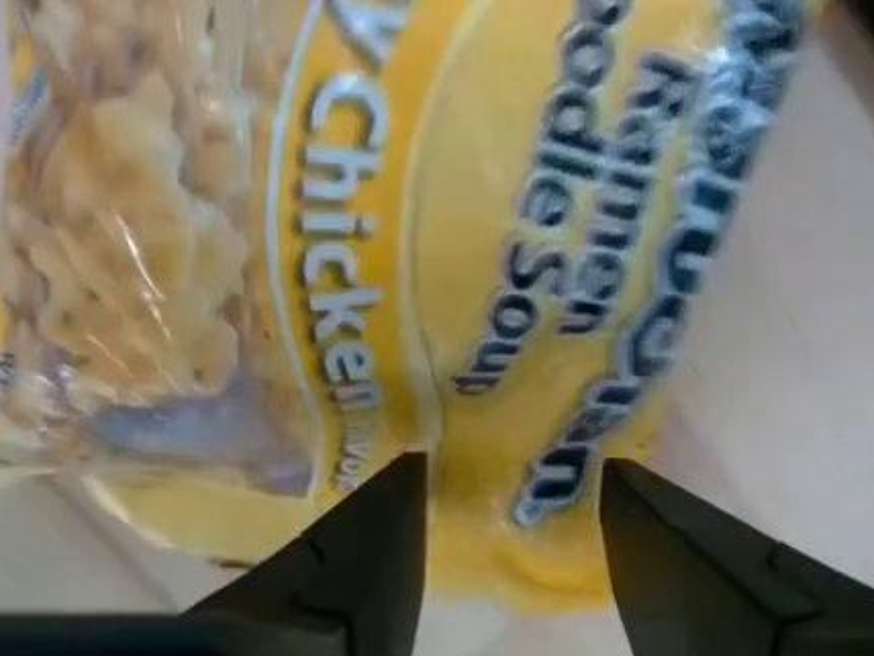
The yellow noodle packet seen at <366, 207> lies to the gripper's left.
